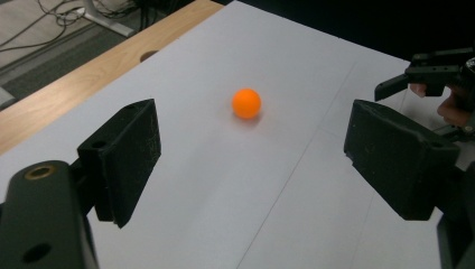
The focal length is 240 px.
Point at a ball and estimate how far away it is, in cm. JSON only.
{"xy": [247, 103], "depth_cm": 31.6}
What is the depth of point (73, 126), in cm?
31.9
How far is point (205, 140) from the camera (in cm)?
31.7
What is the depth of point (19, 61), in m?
1.45
